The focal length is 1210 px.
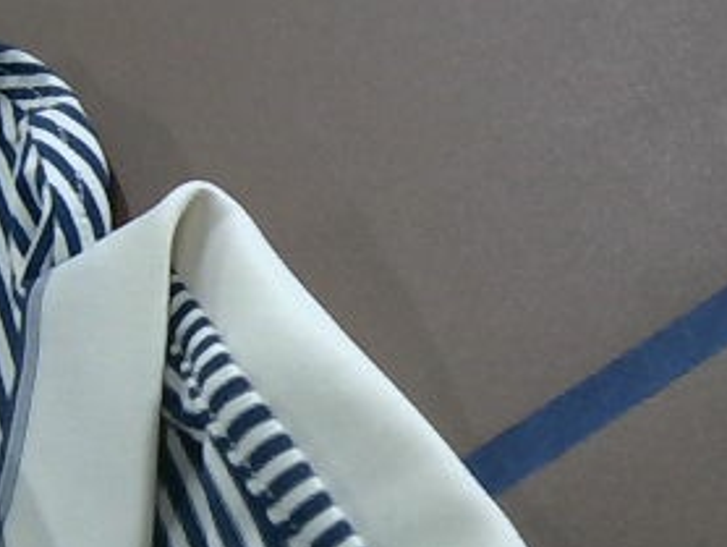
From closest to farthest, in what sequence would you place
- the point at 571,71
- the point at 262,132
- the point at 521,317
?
the point at 521,317 → the point at 571,71 → the point at 262,132

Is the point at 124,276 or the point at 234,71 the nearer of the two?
the point at 124,276

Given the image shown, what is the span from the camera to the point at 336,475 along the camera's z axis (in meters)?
0.215

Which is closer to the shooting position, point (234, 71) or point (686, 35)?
point (686, 35)

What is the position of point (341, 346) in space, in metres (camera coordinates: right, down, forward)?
(-0.004, 0.014, 0.226)

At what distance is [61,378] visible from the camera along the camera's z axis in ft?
0.822

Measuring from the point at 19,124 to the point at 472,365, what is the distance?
12.9 cm

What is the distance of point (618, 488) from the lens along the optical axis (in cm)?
20.1

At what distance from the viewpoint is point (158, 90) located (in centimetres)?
29.5

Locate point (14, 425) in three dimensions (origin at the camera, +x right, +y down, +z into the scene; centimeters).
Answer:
(-6.8, 3.0, 25.2)

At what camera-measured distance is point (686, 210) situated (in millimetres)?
220

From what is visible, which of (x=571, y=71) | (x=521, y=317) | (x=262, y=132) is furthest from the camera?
(x=262, y=132)

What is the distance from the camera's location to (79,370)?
24.8 cm

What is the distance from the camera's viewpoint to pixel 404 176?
0.252m

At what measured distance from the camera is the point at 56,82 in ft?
0.987

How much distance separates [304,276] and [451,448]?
0.056 meters

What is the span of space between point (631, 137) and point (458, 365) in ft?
0.184

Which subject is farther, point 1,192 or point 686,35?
point 1,192

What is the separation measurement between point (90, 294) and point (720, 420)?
0.416ft

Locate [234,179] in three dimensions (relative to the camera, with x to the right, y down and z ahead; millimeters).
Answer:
(-28, -20, 272)

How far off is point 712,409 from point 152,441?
0.341 feet

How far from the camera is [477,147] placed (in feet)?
0.812
